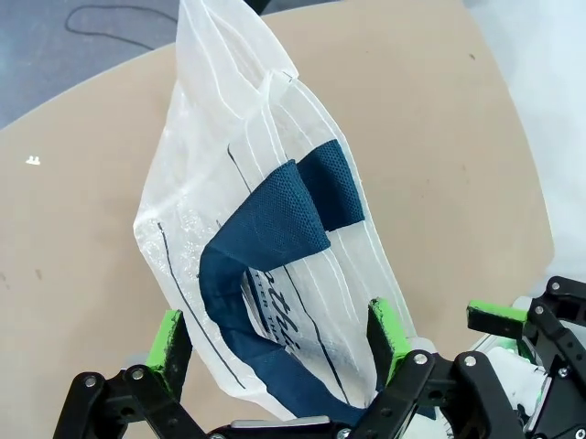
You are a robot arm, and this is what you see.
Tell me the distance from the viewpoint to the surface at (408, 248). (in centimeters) 43.4
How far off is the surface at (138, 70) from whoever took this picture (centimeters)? 34.0
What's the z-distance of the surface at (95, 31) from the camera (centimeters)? 109.2
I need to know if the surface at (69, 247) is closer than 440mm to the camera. yes
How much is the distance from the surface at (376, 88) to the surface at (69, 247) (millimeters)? 442
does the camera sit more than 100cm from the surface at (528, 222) no
